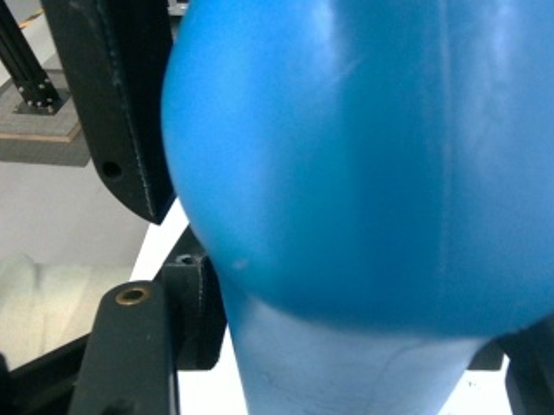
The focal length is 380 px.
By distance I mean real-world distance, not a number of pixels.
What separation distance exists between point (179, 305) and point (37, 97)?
1.80m

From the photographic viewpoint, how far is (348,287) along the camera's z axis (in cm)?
4.6

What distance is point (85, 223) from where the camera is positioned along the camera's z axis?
1.17 m

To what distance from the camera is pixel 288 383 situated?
7.1cm

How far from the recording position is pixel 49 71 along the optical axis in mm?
1759

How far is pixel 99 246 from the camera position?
1.11 metres

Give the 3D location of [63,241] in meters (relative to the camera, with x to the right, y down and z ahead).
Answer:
(-0.631, 0.100, 1.127)

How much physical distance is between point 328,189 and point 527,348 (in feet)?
0.16

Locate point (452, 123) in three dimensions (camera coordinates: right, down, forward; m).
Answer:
(0.019, -0.009, 0.040)

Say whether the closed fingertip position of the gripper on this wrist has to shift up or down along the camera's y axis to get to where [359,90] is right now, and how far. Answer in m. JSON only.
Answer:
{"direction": "up", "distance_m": 0.019}

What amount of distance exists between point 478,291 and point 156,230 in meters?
0.25

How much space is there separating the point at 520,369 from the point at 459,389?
15.6 cm

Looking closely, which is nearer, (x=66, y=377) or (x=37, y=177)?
(x=66, y=377)

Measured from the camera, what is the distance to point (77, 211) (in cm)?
120.3

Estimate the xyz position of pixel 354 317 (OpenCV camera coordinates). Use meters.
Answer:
(0.010, 0.014, 0.047)

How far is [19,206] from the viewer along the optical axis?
123.0 centimetres

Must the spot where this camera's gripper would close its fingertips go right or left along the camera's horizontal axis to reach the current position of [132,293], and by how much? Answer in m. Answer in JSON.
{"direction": "left", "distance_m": 0.040}

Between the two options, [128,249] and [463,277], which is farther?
[128,249]

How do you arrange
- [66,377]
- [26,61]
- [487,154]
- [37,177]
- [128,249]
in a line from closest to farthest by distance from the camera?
[487,154] → [66,377] → [128,249] → [37,177] → [26,61]

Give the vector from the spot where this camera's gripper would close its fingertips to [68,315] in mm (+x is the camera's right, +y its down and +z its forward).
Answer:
(-209, 96, 247)

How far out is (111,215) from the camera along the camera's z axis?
1185 millimetres

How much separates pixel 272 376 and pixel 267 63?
0.186 feet

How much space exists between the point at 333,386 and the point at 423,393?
0.02 meters

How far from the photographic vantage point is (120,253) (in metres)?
1.09

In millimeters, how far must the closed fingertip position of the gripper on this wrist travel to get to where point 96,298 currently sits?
330

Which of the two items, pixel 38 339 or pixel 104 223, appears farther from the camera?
pixel 104 223

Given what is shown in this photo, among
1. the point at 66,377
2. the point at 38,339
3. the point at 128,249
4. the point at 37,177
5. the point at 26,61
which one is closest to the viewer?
the point at 66,377
